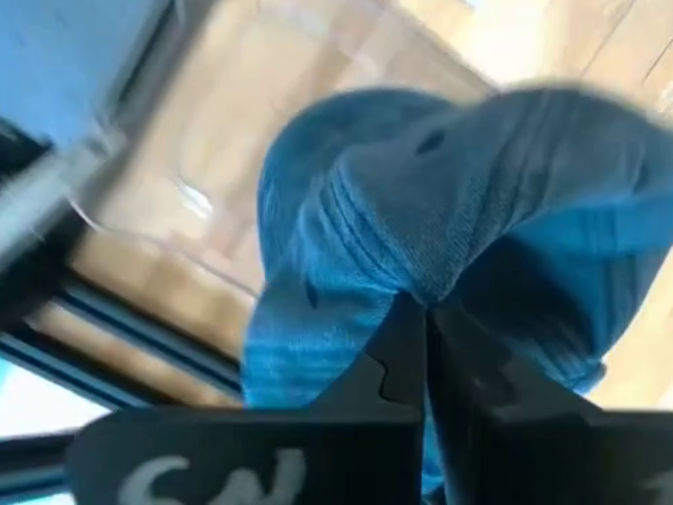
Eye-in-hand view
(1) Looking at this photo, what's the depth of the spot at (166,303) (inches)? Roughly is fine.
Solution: Its depth is about 14 in.
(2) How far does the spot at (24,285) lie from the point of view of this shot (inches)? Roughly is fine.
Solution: About 13 in from the camera.
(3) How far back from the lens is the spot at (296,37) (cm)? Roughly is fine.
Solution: About 32 cm from the camera.
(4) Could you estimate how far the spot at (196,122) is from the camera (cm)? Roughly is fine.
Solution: Roughly 33 cm.
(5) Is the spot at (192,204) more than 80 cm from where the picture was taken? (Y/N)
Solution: N
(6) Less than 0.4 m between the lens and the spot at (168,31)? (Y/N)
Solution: Y
